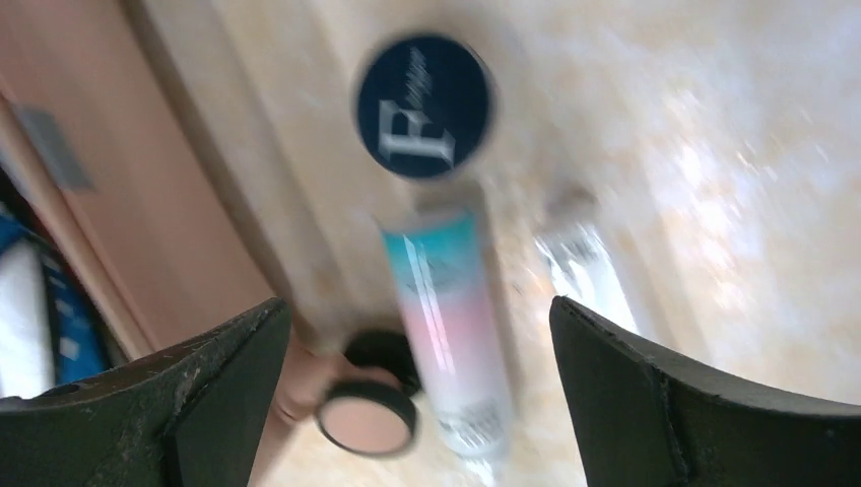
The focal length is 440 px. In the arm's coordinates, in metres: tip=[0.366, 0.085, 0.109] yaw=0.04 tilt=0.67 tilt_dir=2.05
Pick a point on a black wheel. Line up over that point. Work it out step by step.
Black wheel: pixel (366, 415)
Going straight down, the gripper lands at: (459, 260)
Error right in the picture: about -0.044 m
Error up in the picture: about -0.085 m
Picture right, in the arm's axes = (cos(yaw), sin(yaw)) = (cos(0.04), sin(0.04)) = (0.999, 0.040)
Picture up, in the arm's axes = (-sin(yaw), cos(yaw)) = (-0.040, 0.999)
Move = error right * picture right + error up * picture up = -0.044 * (0.999, 0.040) + (-0.085) * (-0.040, 0.999) = (-0.041, -0.087) m
Target = tip + move = (0.366, 0.085) + (-0.041, -0.087) = (0.325, -0.002) m
Distance to move = sqrt((-0.041)^2 + (-0.087)^2) = 0.096 m
Lined up to begin with (within 0.02 m)? 0.096 >= 0.02, so no
